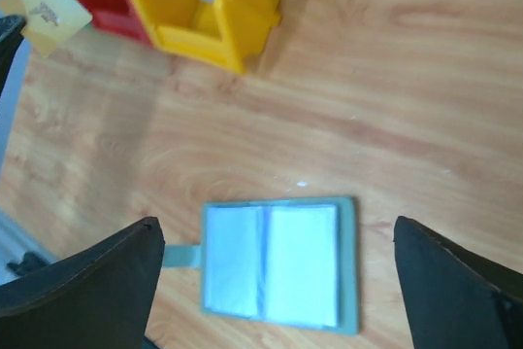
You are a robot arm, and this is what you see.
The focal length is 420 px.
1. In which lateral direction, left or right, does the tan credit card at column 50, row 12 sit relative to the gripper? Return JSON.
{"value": "left"}
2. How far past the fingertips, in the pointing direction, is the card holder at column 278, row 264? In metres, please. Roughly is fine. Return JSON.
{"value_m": 0.08}
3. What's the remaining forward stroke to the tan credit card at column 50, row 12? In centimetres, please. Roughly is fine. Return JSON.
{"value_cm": 26}
